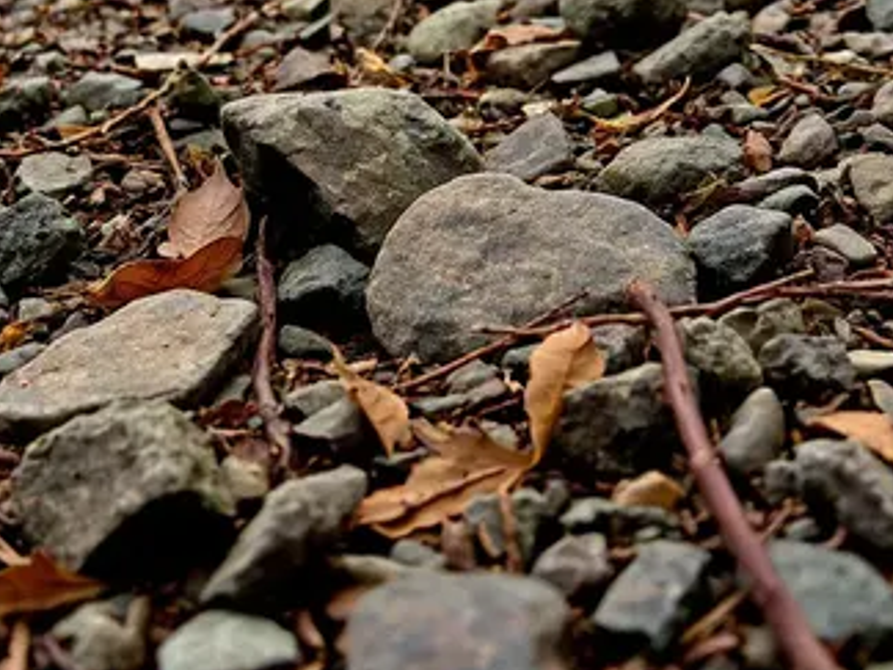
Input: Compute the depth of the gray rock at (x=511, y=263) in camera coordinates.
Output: 74.3 centimeters
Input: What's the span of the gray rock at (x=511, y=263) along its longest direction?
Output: 13.9 centimeters
